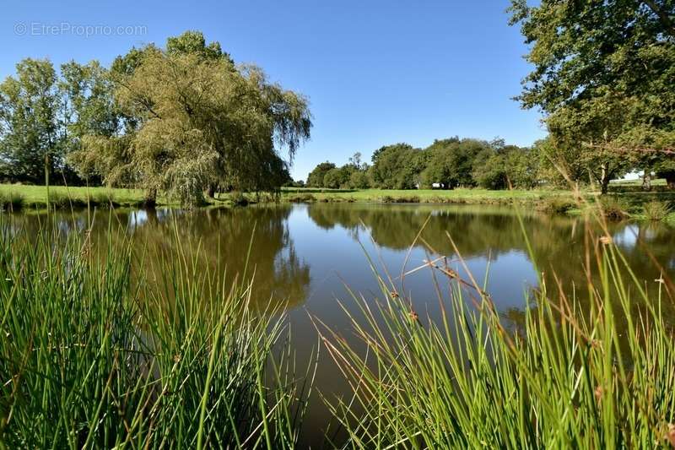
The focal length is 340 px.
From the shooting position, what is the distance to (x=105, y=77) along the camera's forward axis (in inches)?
499

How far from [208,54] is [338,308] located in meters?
21.1

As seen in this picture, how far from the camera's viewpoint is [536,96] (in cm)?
1075

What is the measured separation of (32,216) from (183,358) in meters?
11.4

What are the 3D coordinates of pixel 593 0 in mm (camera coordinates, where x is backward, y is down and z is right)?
(-8641, -5737, 6546)

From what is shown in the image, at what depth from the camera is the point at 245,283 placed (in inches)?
145

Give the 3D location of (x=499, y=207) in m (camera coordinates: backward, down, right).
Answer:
(-22.97, -1.20, 10.98)

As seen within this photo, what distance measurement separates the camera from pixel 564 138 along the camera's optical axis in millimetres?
9172

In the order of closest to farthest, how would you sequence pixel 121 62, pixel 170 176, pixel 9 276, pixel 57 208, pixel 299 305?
pixel 9 276 < pixel 299 305 < pixel 170 176 < pixel 57 208 < pixel 121 62

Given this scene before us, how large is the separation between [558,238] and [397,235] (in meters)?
3.71

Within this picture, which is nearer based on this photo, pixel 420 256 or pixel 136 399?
pixel 136 399

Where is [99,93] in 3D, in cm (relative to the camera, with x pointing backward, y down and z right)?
(-2061, -802, -1453)

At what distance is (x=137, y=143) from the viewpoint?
412 inches

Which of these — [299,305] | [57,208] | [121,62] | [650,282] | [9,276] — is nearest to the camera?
[9,276]

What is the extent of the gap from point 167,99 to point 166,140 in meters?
1.55

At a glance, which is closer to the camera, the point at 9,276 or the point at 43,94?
the point at 9,276

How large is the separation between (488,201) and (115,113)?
996 inches

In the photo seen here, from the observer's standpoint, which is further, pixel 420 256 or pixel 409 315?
pixel 420 256

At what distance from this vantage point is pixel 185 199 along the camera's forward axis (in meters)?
9.96

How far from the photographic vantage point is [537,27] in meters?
10.4

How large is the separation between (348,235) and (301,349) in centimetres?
609

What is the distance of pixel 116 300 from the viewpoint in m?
0.99

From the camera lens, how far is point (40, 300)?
2.80 feet
